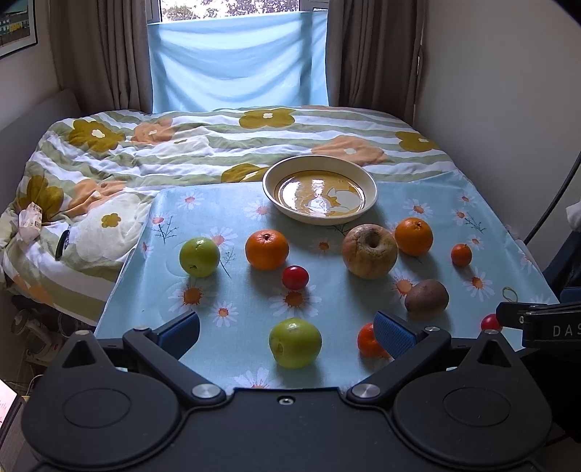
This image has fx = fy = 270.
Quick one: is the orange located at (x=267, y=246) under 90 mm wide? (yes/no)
yes
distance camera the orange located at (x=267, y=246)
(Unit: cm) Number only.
34.2
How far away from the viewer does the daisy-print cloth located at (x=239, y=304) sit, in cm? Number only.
33.0
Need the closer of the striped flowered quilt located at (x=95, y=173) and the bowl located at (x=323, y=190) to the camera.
bowl
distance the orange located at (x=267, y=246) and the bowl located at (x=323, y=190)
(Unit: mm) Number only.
196
